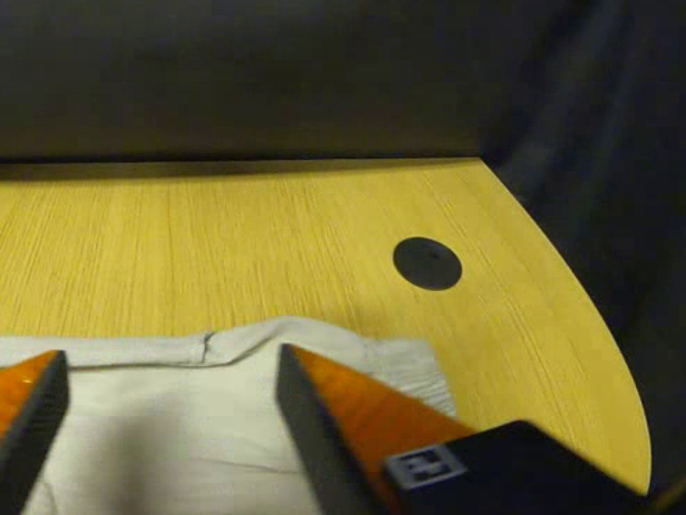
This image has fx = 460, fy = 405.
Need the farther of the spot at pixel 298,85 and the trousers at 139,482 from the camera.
The spot at pixel 298,85
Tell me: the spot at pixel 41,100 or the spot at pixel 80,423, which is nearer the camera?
The spot at pixel 80,423
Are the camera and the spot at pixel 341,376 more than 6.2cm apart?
Yep
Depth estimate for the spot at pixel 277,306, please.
28.0cm
